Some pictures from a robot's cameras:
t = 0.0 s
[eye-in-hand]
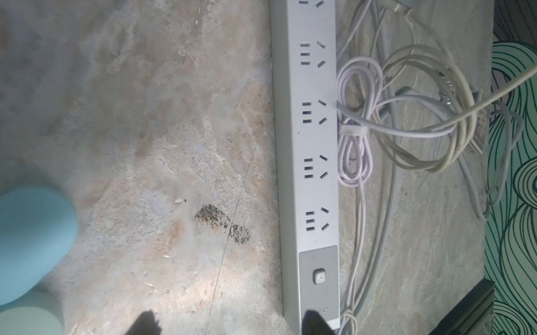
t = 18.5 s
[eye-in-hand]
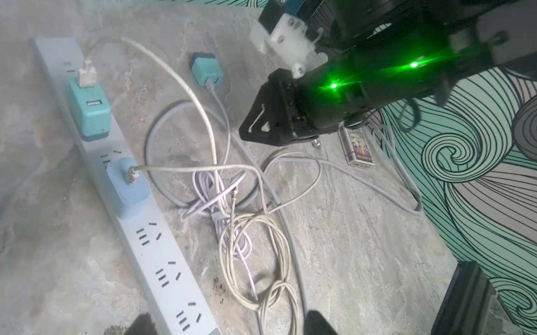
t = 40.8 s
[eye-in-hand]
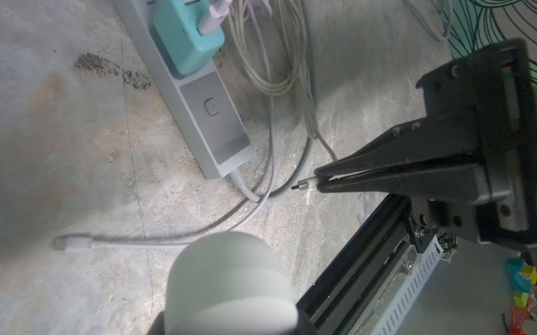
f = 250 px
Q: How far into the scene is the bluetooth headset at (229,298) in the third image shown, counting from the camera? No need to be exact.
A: Maybe 6 cm.
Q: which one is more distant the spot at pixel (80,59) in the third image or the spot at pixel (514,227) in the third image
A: The spot at pixel (80,59) in the third image is the more distant one.
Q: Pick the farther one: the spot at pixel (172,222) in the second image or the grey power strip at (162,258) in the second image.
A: The spot at pixel (172,222) in the second image is further.
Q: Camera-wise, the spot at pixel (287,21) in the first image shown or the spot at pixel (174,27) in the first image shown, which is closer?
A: The nearer one is the spot at pixel (174,27) in the first image shown.
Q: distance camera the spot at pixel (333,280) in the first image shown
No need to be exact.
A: Estimated at 24 cm.
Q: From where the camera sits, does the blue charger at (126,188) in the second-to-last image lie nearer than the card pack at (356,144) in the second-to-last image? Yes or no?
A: yes
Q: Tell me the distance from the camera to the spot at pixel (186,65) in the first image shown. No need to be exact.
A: Depth: 18 cm.
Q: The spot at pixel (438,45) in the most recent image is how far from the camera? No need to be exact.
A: Roughly 55 cm.
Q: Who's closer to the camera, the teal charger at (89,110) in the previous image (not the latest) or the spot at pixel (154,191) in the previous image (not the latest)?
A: That's the teal charger at (89,110) in the previous image (not the latest).
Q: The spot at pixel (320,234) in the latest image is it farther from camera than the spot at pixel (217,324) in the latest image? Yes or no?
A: yes
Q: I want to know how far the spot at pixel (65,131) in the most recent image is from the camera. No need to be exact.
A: The camera is 16 cm from the spot at pixel (65,131) in the most recent image.
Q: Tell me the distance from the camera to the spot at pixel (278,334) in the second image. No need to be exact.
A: 31 cm or so.
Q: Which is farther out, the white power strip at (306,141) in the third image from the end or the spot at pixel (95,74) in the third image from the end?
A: Probably the white power strip at (306,141) in the third image from the end.
